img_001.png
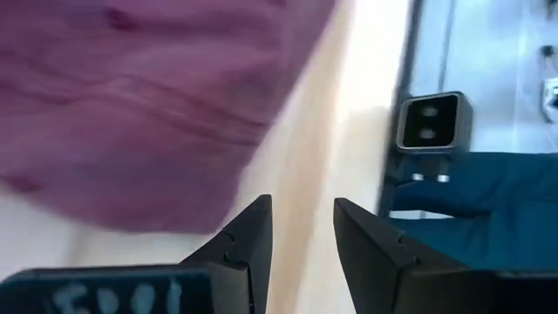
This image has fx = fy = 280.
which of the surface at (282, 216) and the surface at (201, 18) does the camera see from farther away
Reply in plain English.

The surface at (282, 216) is the more distant one.

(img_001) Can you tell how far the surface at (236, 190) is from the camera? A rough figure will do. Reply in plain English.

Estimated at 15 cm.

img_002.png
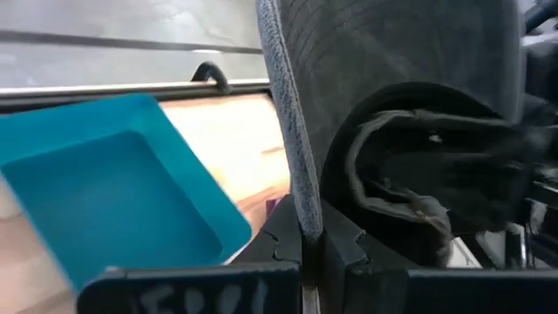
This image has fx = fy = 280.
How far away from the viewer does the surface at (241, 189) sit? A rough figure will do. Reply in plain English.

It's about 46 cm away.

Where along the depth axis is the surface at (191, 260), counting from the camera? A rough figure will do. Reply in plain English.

The depth is 36 cm.

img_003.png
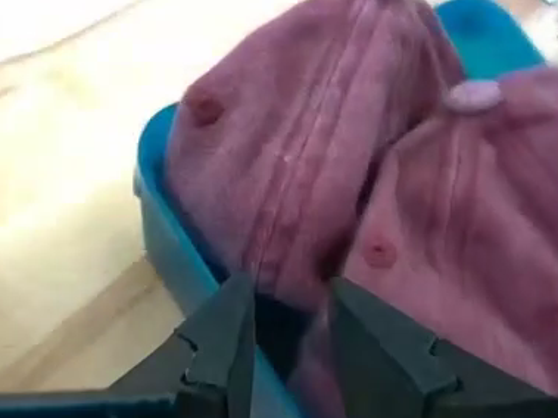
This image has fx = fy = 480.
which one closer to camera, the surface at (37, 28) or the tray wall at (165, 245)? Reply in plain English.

The nearer one is the tray wall at (165, 245).

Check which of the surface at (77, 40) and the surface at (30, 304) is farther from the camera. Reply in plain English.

Farther: the surface at (77, 40)

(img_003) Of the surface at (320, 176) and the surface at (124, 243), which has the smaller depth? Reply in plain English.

The surface at (320, 176).

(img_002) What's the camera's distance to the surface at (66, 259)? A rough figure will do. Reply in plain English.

Looks like 29 cm.

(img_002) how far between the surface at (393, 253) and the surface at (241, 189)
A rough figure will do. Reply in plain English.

I'd say 41 cm.

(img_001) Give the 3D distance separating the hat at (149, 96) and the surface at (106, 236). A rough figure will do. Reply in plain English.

~6 cm

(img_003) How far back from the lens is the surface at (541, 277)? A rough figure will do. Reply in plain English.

14 cm, roughly.

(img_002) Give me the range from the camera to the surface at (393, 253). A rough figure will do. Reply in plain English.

Maybe 7 cm.

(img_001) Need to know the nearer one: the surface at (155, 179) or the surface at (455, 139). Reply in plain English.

The closer one is the surface at (155, 179).

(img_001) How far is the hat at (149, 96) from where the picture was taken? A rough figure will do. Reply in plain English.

12 cm or so.

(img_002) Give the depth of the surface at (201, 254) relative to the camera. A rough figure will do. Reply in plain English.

Somewhere near 37 cm.

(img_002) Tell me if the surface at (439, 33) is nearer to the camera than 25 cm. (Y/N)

Y

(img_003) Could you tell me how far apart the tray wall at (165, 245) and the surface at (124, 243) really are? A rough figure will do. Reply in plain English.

Roughly 4 cm.

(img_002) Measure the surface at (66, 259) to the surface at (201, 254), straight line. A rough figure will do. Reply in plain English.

That's roughly 14 cm.

